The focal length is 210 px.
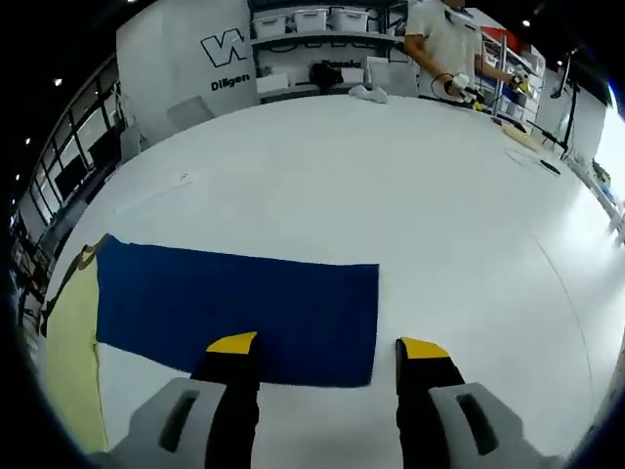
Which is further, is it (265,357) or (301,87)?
(301,87)

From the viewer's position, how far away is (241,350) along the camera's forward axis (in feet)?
0.265

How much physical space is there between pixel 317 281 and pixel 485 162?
0.392 metres

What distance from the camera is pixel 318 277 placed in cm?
15.3

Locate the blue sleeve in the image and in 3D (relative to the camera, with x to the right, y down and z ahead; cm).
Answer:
[239, 303], at (-6.3, 4.3, 14.0)

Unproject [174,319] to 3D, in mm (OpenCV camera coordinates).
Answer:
(-122, 61, 127)

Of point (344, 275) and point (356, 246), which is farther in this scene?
point (356, 246)

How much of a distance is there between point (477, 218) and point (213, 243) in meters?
0.289

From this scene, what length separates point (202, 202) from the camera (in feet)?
0.784

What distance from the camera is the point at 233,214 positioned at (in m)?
0.214

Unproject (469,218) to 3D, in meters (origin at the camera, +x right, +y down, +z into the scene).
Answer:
(0.162, -0.030, 0.188)

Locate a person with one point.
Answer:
(449, 39)

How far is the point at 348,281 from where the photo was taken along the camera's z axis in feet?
0.486

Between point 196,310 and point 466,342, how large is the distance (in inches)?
8.06

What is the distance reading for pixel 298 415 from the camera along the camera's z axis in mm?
92

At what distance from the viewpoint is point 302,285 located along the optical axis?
5.84 inches

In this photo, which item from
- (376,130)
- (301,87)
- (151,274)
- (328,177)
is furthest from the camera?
(301,87)

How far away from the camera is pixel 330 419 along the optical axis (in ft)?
0.293

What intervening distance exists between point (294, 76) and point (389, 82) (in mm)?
920
